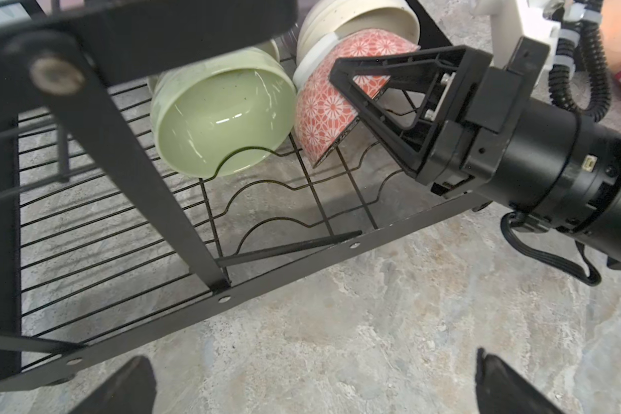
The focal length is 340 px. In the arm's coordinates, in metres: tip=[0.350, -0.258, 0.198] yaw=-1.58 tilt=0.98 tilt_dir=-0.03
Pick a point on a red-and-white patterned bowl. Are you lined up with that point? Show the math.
Red-and-white patterned bowl: pixel (326, 118)
Going straight down, the gripper lands at: (312, 376)
Error right in the image ≈ 0.008 m
Error up in the image ≈ 0.141 m
Image right, in the arm's axes = (cos(yaw), sin(yaw)) = (cos(-1.58), sin(-1.58)) = (-0.009, -1.000)
Image up, in the arm's axes = (-sin(yaw), cos(yaw)) = (1.000, -0.009)
Move = error right · image right + error up · image up = 0.008 · (-0.009, -1.000) + 0.141 · (1.000, -0.009) = (0.141, -0.009) m
New position = tip + move = (0.350, -0.258) + (0.141, -0.009) = (0.491, -0.267) m
Length of the move = √(0.141² + (-0.009)²) = 0.141 m
Lined up (within 0.02 m)? 0.141 ≥ 0.02, so no
